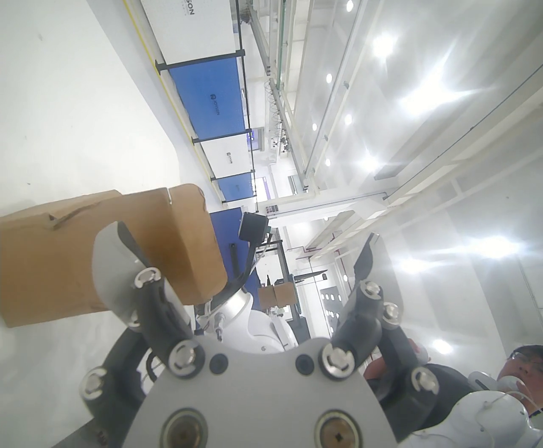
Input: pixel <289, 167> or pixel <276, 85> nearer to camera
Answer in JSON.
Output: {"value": "pixel <276, 85>"}
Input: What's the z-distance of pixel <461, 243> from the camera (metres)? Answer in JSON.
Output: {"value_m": 4.01}
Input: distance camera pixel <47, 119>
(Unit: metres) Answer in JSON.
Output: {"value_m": 0.21}
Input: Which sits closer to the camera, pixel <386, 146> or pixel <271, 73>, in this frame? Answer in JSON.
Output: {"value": "pixel <386, 146>"}
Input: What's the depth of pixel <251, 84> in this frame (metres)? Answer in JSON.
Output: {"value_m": 5.29}
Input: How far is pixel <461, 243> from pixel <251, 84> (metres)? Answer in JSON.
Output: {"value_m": 6.19}
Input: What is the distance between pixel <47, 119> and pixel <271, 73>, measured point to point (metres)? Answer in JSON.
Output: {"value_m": 6.72}
